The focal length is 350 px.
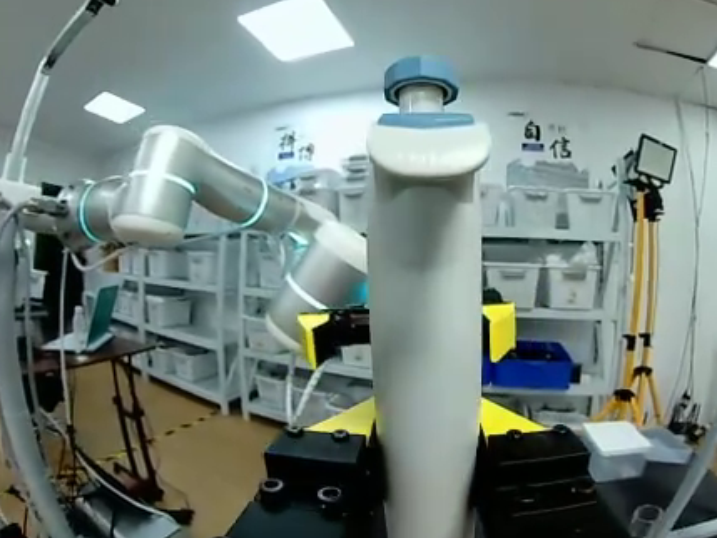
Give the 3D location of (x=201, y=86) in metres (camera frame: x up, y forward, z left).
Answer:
(1.599, 2.646, 1.492)

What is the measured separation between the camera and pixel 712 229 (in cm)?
158.1

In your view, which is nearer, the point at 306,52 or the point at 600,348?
the point at 600,348

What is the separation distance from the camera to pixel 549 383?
1540mm

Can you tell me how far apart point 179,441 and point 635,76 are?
3.994 metres

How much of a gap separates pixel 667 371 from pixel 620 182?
4.801 feet

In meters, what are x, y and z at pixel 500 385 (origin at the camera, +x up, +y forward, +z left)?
(-0.606, 1.640, -0.713)

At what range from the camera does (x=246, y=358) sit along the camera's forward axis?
8.265 ft

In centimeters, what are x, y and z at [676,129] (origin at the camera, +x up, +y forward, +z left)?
(111.1, 169.7, -233.0)

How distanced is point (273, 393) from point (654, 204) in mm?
2673

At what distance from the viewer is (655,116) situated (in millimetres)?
1767

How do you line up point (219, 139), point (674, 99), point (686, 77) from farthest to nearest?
point (219, 139) → point (674, 99) → point (686, 77)

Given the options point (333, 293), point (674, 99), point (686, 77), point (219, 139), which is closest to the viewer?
point (333, 293)

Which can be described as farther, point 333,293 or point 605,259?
point 605,259

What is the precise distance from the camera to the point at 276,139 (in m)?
2.957

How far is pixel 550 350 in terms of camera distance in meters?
1.936

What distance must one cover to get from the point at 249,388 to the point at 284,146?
199.4 centimetres

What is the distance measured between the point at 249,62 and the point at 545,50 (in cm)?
215.8

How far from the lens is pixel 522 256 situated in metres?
2.037

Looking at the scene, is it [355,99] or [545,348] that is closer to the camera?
[545,348]

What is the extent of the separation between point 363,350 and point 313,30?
2.031 metres

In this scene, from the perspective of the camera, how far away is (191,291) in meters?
3.192

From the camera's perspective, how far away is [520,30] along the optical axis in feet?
5.382
